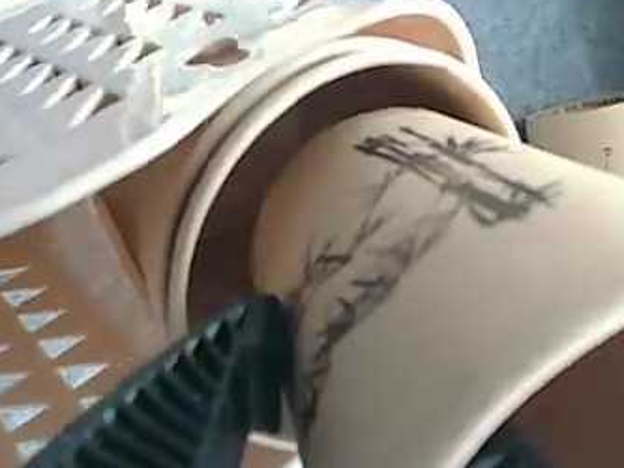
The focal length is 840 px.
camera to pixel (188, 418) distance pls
10.4 centimeters
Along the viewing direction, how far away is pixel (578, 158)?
34.0 centimeters
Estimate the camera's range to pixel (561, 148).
34.3 centimeters
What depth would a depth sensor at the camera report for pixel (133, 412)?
10.2 centimeters
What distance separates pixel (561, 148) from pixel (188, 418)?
27.2 centimeters
